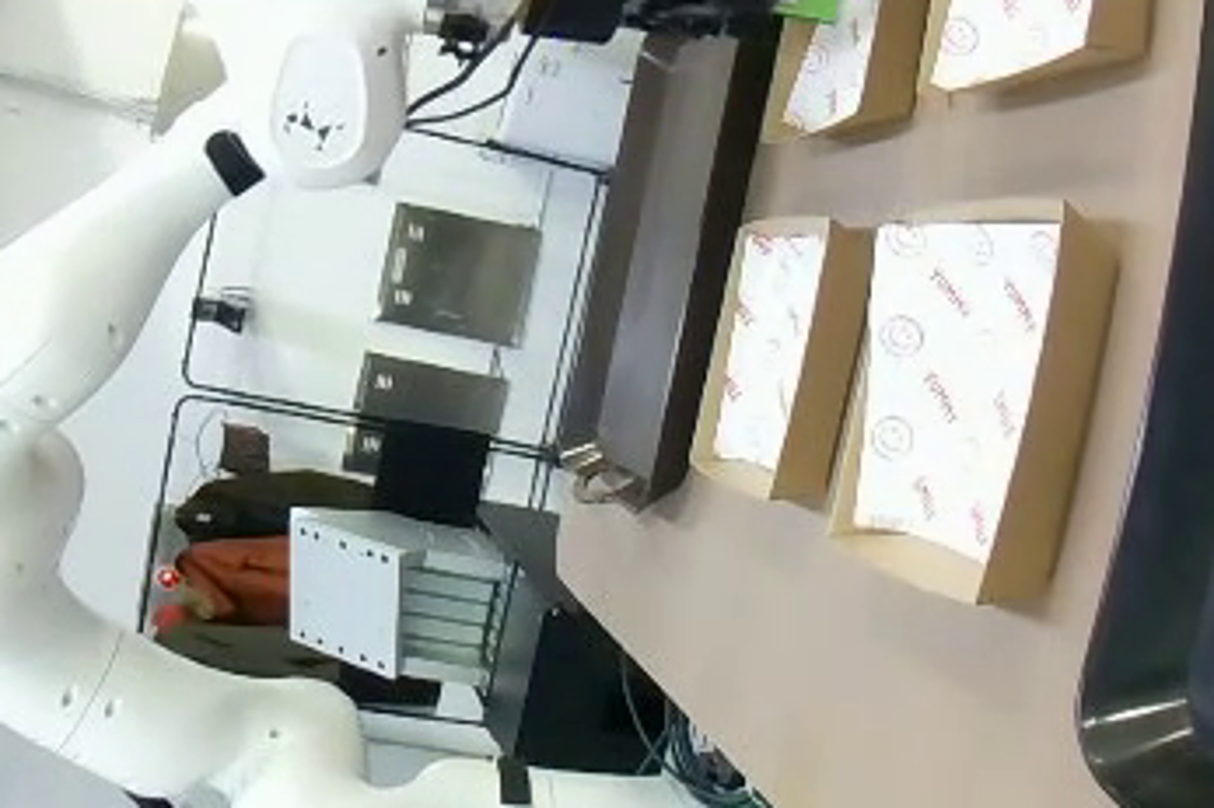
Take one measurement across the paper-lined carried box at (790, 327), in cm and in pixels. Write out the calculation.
True size ~ 14.6 cm
Opposite edges: (755, 493), (814, 220)
Size in the image = sqrt((814 - 755)**2 + (493 - 220)**2) = 279 px
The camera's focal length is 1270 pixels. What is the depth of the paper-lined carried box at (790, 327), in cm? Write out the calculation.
Distance from the camera = focal length * true size / size in the image = 1270 * 14.6 / 279 = 66.5 cm
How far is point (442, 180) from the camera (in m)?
4.58
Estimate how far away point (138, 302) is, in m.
0.67
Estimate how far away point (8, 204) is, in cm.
427.6
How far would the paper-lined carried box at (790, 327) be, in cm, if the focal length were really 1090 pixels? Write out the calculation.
Distance from the camera = focal length * true size / size in the image = 1090 * 14.6 / 279 = 57.0 cm
